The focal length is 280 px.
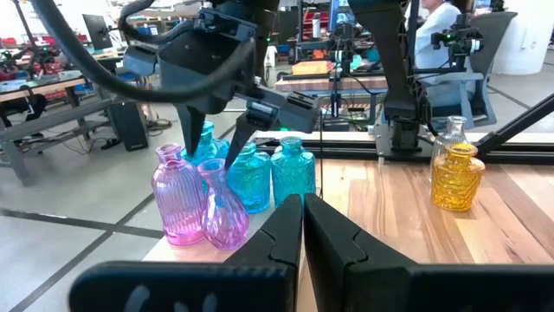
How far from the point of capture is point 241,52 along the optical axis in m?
0.203

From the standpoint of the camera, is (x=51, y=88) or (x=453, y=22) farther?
(x=51, y=88)

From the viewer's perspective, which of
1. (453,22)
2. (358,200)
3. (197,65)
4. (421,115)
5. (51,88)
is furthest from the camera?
(51,88)

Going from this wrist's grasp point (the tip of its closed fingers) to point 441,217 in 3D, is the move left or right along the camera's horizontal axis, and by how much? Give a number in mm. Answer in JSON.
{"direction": "right", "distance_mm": 248}

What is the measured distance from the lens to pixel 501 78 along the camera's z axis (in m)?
4.429

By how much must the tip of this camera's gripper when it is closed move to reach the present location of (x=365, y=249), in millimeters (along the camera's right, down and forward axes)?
(10, 2, -46)

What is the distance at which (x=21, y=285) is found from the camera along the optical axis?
1.538 m

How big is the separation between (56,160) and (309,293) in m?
3.931

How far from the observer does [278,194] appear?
0.410 m

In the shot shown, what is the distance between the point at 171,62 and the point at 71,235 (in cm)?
228.4

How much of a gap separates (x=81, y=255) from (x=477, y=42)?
2.450 meters

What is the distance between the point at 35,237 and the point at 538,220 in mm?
2630

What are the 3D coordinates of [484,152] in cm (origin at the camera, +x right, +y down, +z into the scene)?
(42.9, -1.1, 58.0)

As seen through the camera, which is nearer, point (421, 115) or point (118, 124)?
point (421, 115)

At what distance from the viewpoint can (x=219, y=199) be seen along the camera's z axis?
0.349 meters

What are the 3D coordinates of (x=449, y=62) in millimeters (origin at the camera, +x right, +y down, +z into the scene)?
(951, -532, 1548)

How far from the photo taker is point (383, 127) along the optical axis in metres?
0.758

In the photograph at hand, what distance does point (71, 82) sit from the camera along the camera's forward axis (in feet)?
10.229

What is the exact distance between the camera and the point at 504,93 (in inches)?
147.05

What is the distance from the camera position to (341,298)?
0.063 meters

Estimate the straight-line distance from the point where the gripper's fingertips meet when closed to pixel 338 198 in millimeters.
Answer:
426

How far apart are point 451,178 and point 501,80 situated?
520.5 centimetres

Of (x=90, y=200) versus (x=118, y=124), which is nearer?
(x=90, y=200)

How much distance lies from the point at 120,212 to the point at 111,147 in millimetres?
1721

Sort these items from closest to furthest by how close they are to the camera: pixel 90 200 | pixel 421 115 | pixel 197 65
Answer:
pixel 197 65
pixel 421 115
pixel 90 200

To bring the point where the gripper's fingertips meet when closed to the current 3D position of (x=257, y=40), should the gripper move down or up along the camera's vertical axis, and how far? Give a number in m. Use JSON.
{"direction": "up", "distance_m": 0.115}

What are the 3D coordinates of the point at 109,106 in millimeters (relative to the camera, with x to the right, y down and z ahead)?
(-1989, -612, 3268)
